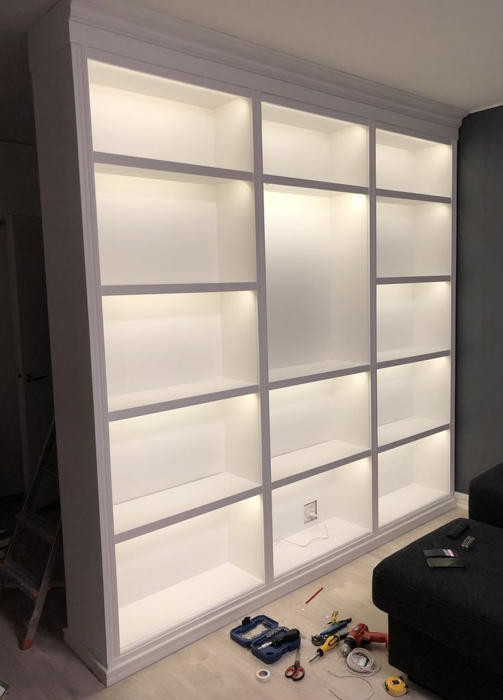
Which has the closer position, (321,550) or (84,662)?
(84,662)

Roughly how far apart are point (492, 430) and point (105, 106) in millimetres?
2975

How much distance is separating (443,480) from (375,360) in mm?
1221

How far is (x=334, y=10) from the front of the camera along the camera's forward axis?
217 cm

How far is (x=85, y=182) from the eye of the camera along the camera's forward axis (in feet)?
6.89

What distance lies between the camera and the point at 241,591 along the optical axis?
9.01 ft

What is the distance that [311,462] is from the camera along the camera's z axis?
3.10 m

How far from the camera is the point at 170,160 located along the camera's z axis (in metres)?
2.65

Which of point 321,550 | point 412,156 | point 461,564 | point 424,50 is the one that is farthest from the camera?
point 412,156

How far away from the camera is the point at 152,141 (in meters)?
2.58

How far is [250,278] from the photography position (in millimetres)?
2656

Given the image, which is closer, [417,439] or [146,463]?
[146,463]

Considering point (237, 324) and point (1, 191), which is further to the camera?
point (1, 191)

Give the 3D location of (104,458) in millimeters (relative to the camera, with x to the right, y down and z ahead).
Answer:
(-566, 416, 2211)

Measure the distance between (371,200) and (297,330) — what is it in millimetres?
817

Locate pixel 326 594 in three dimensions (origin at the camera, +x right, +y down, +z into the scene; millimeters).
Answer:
(375, 1227, 2887)

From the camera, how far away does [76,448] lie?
7.64ft

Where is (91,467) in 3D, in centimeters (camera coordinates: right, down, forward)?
(-62, 46, 224)

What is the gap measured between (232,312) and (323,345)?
0.78 m

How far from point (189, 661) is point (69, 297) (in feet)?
5.16

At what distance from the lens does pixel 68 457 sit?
2414mm

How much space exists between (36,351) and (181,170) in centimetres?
223

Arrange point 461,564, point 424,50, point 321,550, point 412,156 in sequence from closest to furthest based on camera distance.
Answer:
point 461,564
point 424,50
point 321,550
point 412,156
